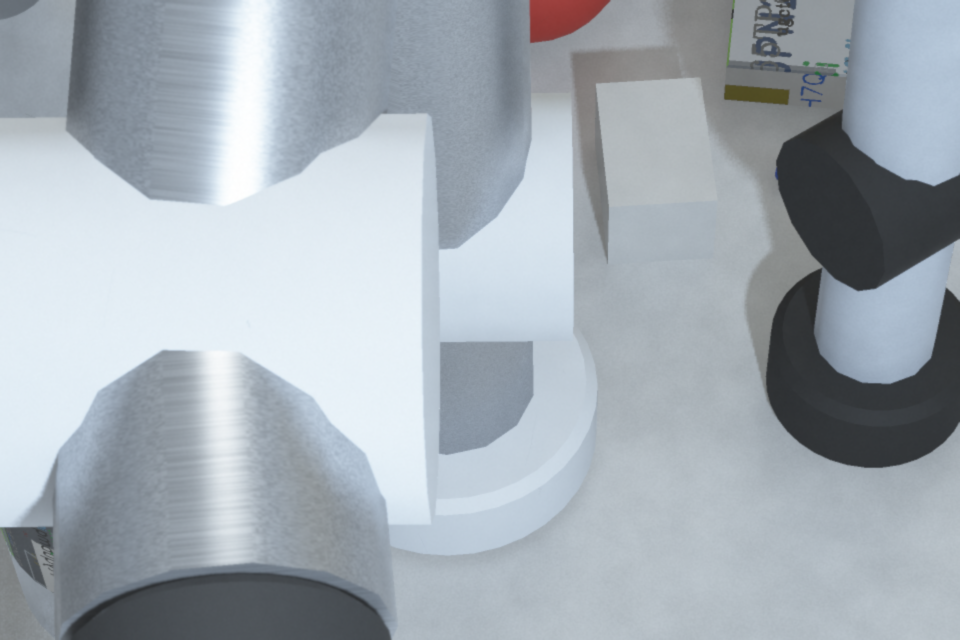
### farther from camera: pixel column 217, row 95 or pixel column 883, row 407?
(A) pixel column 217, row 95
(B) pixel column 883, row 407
(B) pixel column 883, row 407

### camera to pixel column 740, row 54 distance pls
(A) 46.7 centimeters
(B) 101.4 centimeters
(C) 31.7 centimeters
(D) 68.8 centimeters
(B) 101.4 centimeters

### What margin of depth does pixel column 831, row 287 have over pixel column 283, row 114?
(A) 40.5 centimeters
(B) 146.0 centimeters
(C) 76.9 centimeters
(A) 40.5 centimeters

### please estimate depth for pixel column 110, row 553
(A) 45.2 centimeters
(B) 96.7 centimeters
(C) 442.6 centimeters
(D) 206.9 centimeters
(A) 45.2 centimeters

